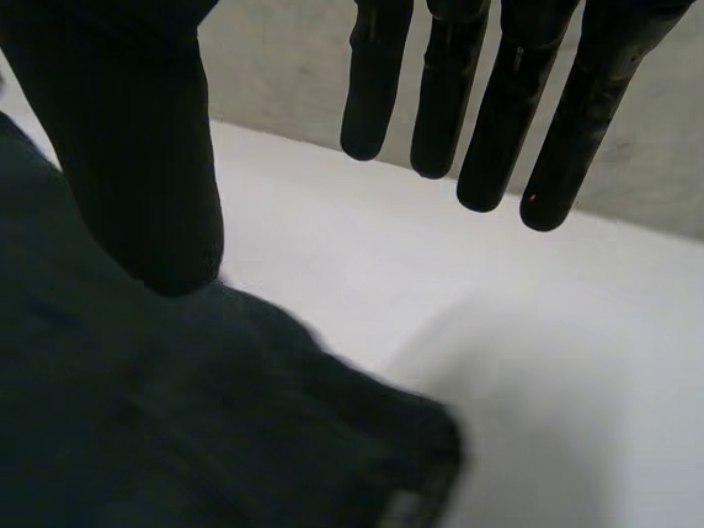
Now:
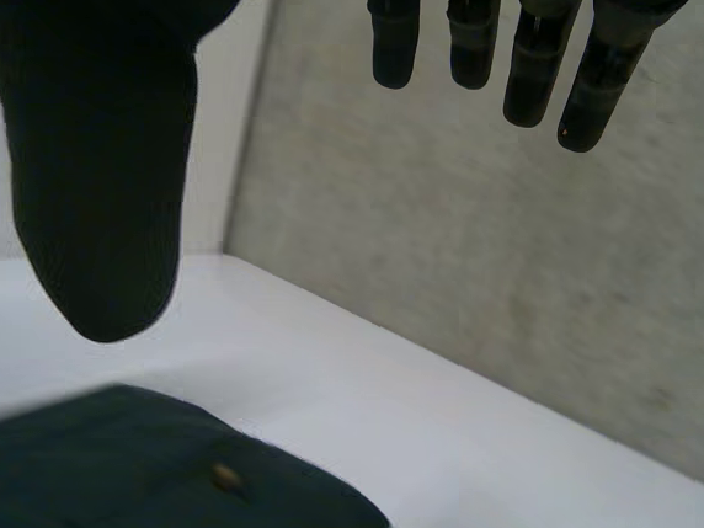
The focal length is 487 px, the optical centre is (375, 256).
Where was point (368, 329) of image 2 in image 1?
[305, 148]
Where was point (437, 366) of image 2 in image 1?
[380, 170]
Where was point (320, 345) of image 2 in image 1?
[245, 165]
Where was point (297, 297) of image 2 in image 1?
[225, 131]
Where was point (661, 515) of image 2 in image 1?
[618, 263]
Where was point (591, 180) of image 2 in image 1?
out of view
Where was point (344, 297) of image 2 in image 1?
[277, 123]
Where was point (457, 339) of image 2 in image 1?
[399, 139]
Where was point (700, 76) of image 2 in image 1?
out of view
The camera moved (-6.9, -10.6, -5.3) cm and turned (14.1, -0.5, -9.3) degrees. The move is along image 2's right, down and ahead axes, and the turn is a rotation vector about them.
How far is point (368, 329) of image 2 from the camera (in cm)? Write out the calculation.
Same point in image 1: (305, 148)
Lens distortion: small
Corrected for the turn = (305, 148) rotated by (-14.1, 0.5, 9.3) degrees = (319, 260)
Disparity in y = 260 − 329 = -69 px
Pixels from centre = 260 − 256 = 4 px
Depth = (focal length × move down − pixels from centre × move ahead) ÷ disparity = (487 × (-10.6) − 4 × (-5.3)) ÷ (-69) = (-5162.2 − (-21.2)) ÷ (-69) = -5141 ÷ (-69) = 74.5 cm
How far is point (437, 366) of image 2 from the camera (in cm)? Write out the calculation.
Same point in image 1: (380, 170)
Lens distortion: small
Corrected for the turn = (380, 170) rotated by (-14.1, 0.5, 9.3) degrees = (388, 293)
Disparity in y = 293 − 366 = -73 px
Pixels from centre = 293 − 256 = 37 px
Depth = (focal length × move down − pixels from centre × move ahead) ÷ disparity = (487 × (-10.6) − 37 × (-5.3)) ÷ (-73) = (-5162.2 − (-196.1)) ÷ (-73) = -4966.1 ÷ (-73) = 68.0 cm
